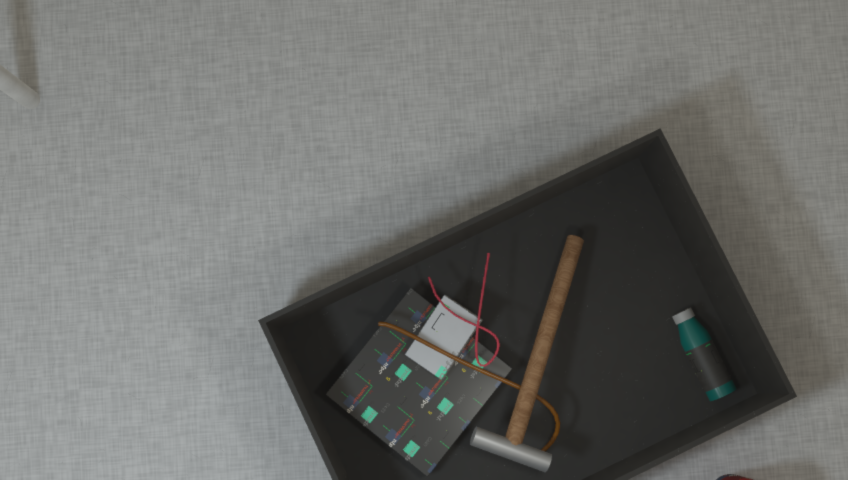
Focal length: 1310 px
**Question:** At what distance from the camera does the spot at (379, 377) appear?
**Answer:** 6.1 ft.

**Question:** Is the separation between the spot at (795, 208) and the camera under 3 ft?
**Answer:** No.

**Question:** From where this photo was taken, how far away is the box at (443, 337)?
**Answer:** 6.0 ft.

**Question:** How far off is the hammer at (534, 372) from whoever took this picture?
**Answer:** 5.9 ft.

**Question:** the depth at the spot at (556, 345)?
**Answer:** 6.2 ft.

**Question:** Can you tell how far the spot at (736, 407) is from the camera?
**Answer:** 6.1 ft.

